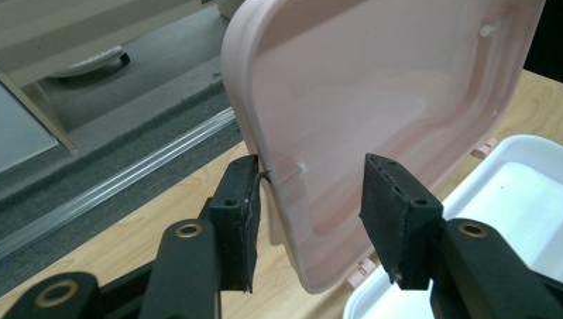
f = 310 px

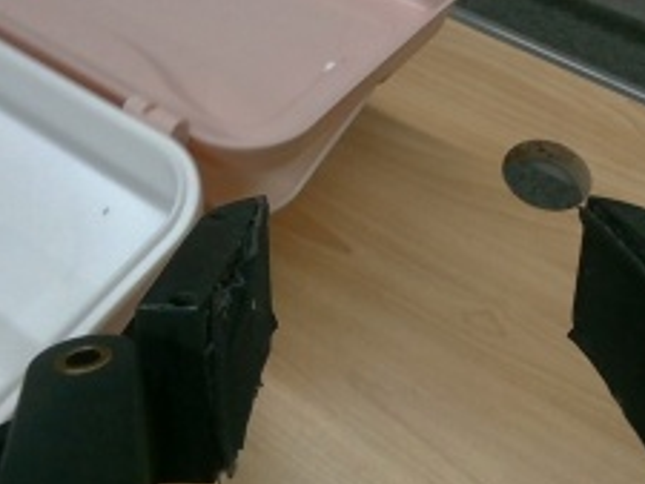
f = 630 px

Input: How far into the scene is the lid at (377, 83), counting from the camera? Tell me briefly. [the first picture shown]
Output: About 166 mm from the camera.
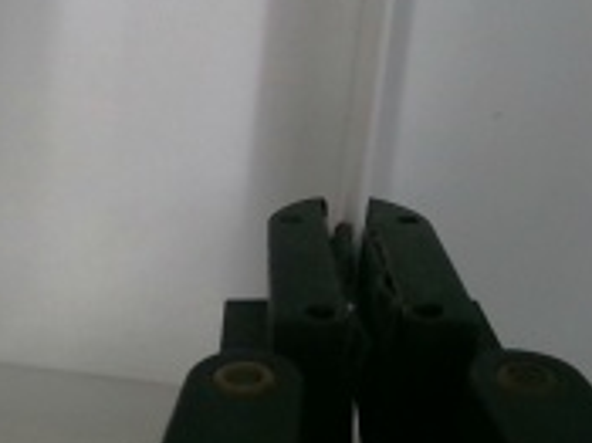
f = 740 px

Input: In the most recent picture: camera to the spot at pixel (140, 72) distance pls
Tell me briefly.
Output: Around 114 mm.
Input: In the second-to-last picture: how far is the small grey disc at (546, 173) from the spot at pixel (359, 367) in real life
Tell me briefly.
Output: Somewhere around 154 mm.
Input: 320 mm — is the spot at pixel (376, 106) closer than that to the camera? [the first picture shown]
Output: yes
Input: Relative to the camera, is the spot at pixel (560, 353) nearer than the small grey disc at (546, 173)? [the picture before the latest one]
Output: yes
